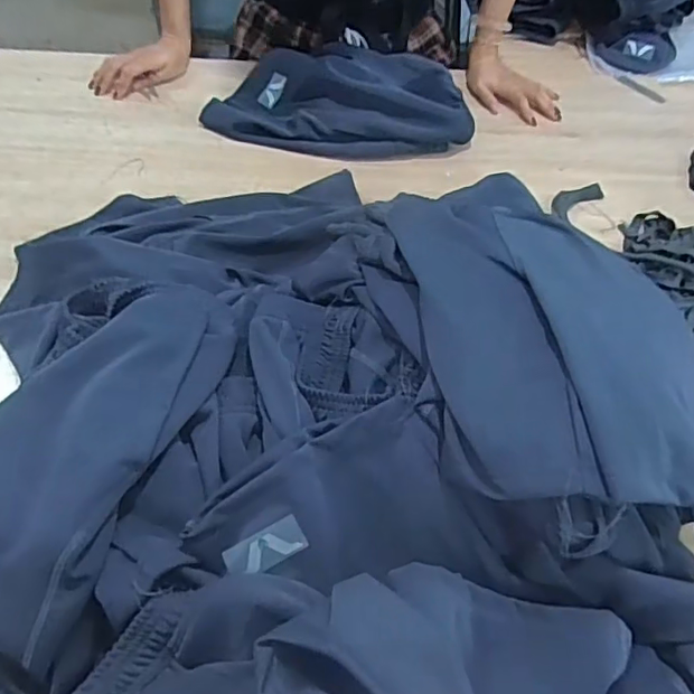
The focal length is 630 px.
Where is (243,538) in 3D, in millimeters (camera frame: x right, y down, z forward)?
(-73, 136, 446)

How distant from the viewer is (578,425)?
41.8 cm

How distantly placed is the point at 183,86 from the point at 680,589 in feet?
3.033

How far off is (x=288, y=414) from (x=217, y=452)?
0.060 m

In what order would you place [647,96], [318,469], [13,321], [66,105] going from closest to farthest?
[318,469], [13,321], [66,105], [647,96]

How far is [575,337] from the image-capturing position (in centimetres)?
44.6

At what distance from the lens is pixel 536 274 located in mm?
492

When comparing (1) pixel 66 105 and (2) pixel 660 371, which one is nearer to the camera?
(2) pixel 660 371

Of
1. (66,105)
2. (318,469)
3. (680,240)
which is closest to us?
(318,469)

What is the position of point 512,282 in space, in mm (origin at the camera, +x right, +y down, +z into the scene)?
(128, -50, 487)

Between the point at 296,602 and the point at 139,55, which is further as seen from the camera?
the point at 139,55

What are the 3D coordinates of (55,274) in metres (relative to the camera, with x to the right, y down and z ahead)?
(-0.319, -0.079, 0.689)

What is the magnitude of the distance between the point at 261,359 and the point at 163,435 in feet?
0.337

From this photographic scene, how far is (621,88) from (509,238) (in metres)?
0.688

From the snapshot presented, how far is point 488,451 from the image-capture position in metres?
0.430

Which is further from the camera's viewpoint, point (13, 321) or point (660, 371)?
point (13, 321)

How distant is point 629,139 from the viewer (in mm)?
946

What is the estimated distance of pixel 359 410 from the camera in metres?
0.485

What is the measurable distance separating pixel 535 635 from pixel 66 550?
1.062ft

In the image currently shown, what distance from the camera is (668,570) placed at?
17.47 inches

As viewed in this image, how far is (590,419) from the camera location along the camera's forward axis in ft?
1.366

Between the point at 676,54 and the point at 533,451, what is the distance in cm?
113.8

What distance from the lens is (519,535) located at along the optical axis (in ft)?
1.468
